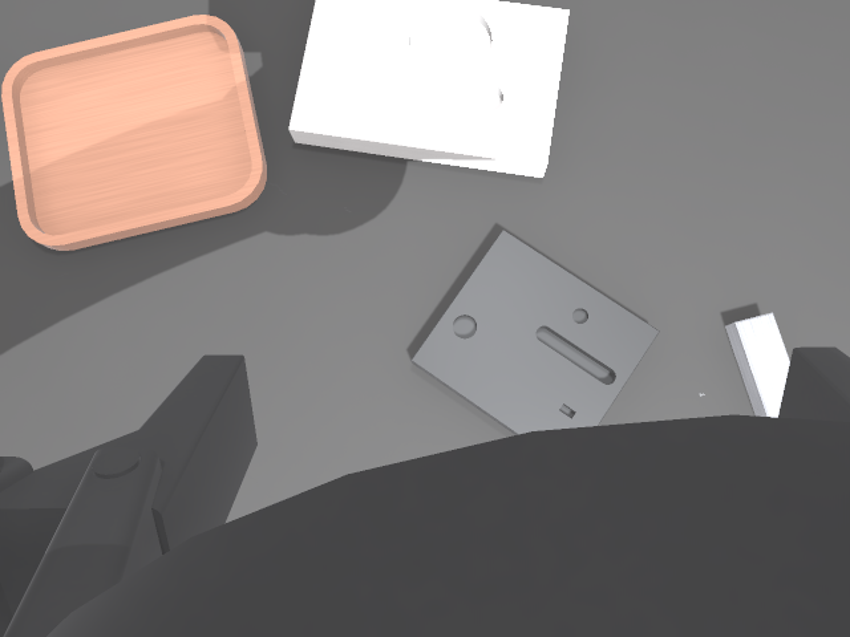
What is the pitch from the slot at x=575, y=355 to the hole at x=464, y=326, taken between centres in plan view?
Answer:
Roughly 61 mm
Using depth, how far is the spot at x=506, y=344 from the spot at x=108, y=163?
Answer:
Roughly 256 mm
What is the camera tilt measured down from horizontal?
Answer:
Roughly 80°
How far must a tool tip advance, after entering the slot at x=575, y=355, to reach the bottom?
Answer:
Roughly 8 mm
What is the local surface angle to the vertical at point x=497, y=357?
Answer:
Roughly 90°
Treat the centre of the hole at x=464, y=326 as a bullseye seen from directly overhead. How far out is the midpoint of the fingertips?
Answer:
Roughly 54 mm
